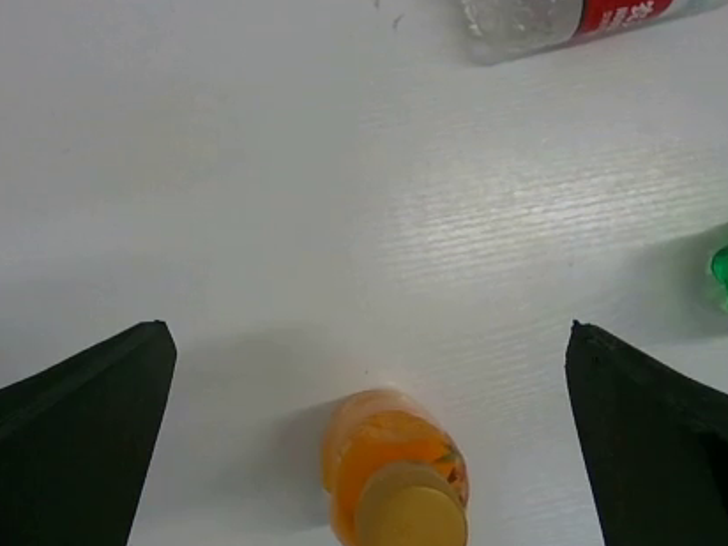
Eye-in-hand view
The depth at the point at (181, 91) is 35 cm.
From where the picture was taken, the point at (315, 94) is about 36 cm away.
The vector from the point at (727, 280) to the orange bottle at (391, 495) has a length of 23 cm.
Weighing the orange bottle at (391, 495) against the point at (239, 57) for camera distance, the nearer is the orange bottle at (391, 495).
Measured point to point, the point at (152, 472) and the point at (594, 94) are 30 cm apart.
